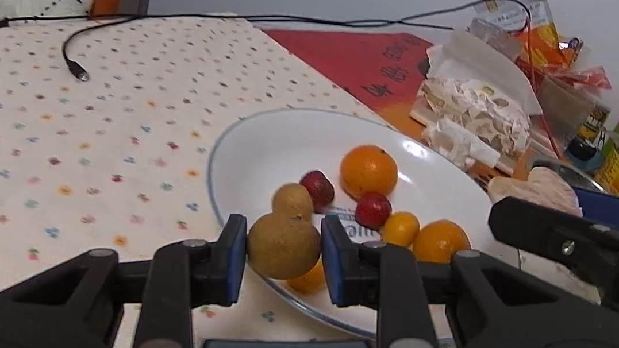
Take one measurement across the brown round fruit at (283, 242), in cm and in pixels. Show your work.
Real size ≈ 2.3 cm
Edges: (283, 213), (283, 279)
Apparent size = 279 − 213 = 66 px
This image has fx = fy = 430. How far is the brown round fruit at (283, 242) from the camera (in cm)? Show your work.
Depth = focal length × real size ÷ apparent size = 430 × 2.3 ÷ 66 = 15.0 cm
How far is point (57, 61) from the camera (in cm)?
36.0
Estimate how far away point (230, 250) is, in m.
0.117
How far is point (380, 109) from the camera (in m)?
0.477
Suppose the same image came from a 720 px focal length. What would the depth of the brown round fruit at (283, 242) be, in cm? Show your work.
Depth = focal length × real size ÷ apparent size = 720 × 2.3 ÷ 66 = 25.1 cm
